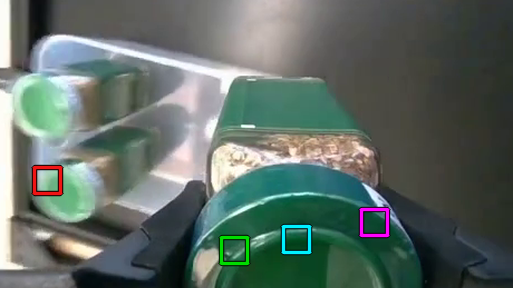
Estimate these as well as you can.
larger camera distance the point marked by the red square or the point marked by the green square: the point marked by the red square
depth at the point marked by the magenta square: 65 millimetres
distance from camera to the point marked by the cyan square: 64 millimetres
